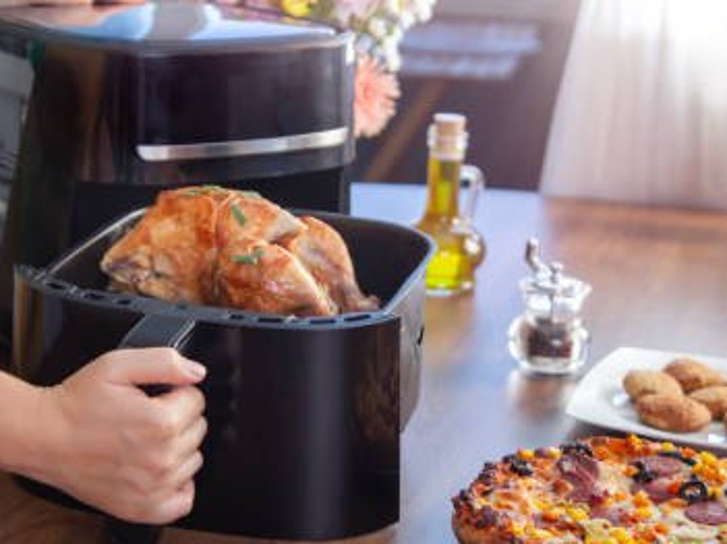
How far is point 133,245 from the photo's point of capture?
3.51 ft

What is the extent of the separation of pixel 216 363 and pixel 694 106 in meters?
1.50

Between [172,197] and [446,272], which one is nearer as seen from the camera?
[172,197]

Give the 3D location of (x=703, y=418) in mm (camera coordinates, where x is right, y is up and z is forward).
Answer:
(257, -111, 1207)

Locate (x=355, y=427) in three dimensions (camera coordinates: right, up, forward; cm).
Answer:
(-1, -10, 97)

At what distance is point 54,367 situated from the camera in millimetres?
988

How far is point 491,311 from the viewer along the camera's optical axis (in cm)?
151

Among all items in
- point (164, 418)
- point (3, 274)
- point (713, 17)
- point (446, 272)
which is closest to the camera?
point (164, 418)

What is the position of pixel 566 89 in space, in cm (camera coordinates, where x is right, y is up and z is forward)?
(31, 28, 240)

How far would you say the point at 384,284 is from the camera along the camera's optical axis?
120 centimetres

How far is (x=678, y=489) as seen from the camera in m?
1.03

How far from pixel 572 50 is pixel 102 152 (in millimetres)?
1321

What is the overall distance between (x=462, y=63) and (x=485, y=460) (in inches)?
122

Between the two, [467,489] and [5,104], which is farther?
[5,104]

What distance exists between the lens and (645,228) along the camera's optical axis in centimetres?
188

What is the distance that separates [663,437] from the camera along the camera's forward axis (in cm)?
118

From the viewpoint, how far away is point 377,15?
176 cm

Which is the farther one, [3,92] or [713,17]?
[713,17]

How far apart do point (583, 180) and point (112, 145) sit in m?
1.26

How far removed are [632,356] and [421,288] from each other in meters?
0.32

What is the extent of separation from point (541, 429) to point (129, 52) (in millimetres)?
429

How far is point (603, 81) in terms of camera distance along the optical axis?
234cm

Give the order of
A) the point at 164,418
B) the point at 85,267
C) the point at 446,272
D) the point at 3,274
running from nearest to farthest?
1. the point at 164,418
2. the point at 85,267
3. the point at 3,274
4. the point at 446,272
